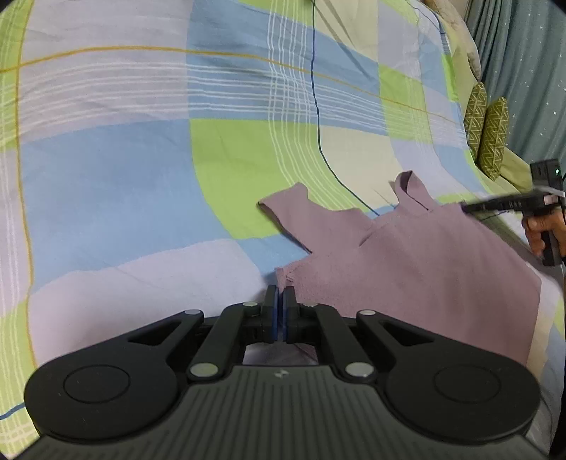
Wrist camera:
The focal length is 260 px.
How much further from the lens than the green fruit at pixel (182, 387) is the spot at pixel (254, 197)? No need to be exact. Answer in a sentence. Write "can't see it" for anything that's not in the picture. can't see it
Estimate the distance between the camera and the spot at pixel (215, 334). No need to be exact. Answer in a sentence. The spot at pixel (215, 334) sits about 0.08 meters away.
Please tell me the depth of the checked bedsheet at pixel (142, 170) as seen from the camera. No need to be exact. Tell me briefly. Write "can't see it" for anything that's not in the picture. 0.21 meters from the camera.
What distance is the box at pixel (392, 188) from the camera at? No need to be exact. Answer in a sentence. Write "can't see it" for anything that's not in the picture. can't see it
